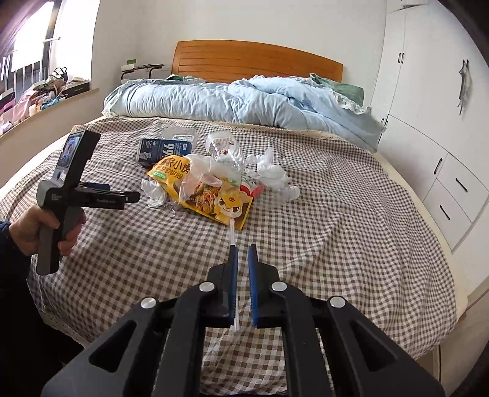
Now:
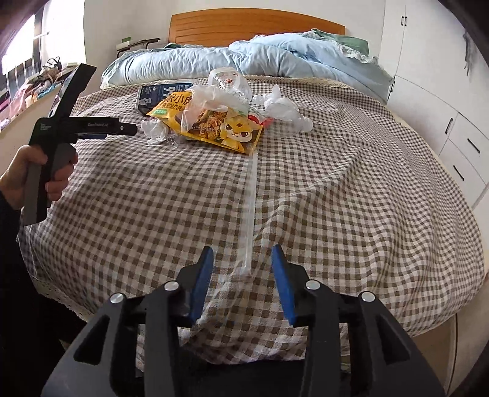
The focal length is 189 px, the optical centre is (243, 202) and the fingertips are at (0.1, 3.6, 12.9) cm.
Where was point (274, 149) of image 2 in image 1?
[261, 222]
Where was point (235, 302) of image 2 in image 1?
[223, 357]
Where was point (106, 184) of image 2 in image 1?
[113, 249]
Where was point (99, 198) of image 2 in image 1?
[109, 262]
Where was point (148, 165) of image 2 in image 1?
[150, 236]
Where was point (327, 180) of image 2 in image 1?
[303, 258]
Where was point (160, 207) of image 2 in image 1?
[164, 279]
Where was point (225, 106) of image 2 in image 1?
[219, 180]
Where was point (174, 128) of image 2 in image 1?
[173, 196]
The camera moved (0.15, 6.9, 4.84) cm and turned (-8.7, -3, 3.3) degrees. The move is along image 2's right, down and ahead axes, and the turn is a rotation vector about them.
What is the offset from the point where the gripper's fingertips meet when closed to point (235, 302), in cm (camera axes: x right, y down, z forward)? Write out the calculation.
In image 1: (223, 357)
Lens distortion: too large to triangulate
Estimated depth: about 13.6 cm
Right of the camera: about -0.6 cm
Down from the camera: about 8.0 cm
Offset = (right, down, depth) - fingertips = (-0.6, 8.0, 13.6) - (0.1, 3.6, 12.9) = (-0.7, 4.4, 0.7) cm
Between the fingers? no
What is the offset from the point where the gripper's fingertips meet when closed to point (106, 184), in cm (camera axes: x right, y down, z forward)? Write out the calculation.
In image 1: (113, 249)
Lens distortion: too large to triangulate
Estimated depth: about 19.9 cm
Right of the camera: about -18.0 cm
Down from the camera: about -2.3 cm
Offset = (right, down, depth) - fingertips = (-18.0, -2.3, 19.9) - (0.1, 3.6, 12.9) = (-18.1, -5.9, 7.0) cm
Between the fingers? no
